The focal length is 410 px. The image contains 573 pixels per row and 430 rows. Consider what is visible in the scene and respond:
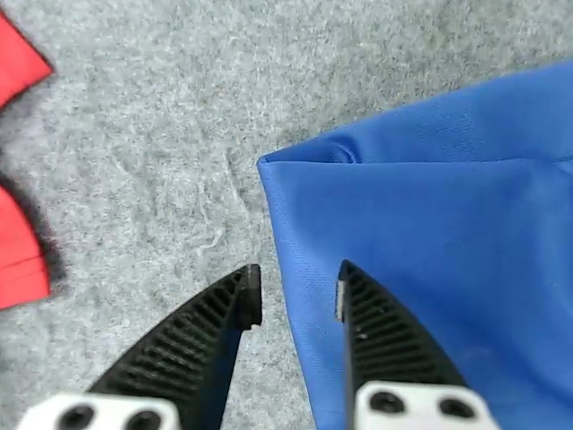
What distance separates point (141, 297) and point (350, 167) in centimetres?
11.5

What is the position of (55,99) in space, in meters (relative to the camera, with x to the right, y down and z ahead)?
(-0.096, -0.048, 0.179)

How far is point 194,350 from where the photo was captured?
93mm

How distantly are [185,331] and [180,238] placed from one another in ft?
0.31

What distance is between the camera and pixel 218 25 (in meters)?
0.17

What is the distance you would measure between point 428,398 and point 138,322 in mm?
154

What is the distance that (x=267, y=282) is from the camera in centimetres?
19.3

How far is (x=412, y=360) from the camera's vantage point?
0.09 m

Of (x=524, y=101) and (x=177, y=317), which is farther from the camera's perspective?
(x=524, y=101)

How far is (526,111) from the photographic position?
163mm

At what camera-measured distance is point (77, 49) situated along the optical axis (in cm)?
17.5

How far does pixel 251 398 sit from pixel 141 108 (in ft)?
0.48

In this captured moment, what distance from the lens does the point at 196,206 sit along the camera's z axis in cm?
18.7

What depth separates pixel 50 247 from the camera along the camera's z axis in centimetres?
19.0

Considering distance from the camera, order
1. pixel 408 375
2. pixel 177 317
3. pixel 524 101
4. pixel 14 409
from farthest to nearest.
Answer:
pixel 14 409
pixel 524 101
pixel 177 317
pixel 408 375

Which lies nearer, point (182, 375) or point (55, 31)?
point (182, 375)

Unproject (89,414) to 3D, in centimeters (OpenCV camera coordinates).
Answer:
(-3.3, 3.6, 7.2)

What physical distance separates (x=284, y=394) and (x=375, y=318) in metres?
0.12

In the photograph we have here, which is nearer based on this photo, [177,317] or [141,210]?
[177,317]

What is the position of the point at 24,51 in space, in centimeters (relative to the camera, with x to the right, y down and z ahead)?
(-10.4, -6.6, 16.9)

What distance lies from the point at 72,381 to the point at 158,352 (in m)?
0.14

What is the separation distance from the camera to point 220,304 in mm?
113

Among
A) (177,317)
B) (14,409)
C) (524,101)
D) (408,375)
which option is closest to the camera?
(408,375)
